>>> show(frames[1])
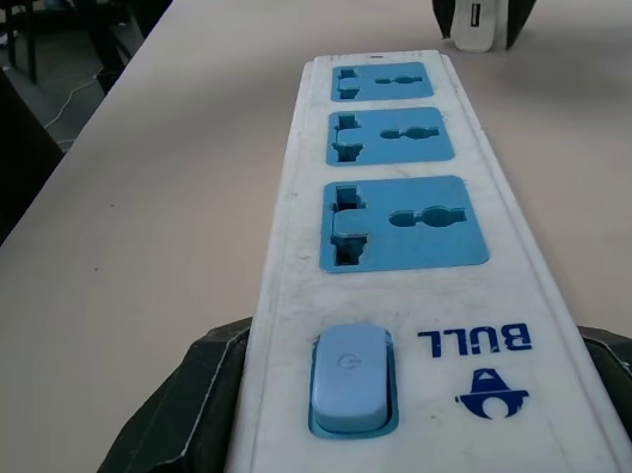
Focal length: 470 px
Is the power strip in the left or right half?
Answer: right
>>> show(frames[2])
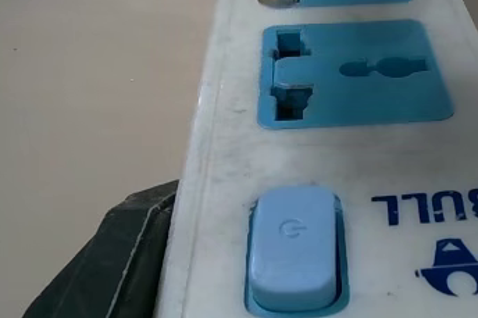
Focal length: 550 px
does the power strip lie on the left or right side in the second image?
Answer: right
